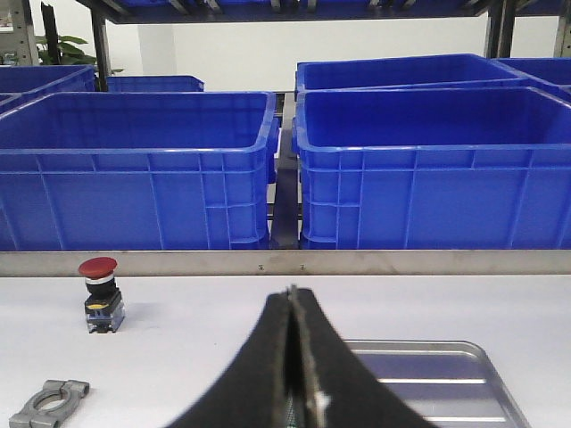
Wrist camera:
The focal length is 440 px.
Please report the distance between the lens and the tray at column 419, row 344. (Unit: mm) 436 millimetres.
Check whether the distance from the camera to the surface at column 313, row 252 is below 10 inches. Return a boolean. False
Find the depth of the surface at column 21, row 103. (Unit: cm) 81.3 centimetres.
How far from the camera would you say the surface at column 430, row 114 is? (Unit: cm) 81.2 centimetres.
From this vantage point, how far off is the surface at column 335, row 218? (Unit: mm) 577 millimetres.
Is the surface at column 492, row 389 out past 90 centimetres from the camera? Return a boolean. False
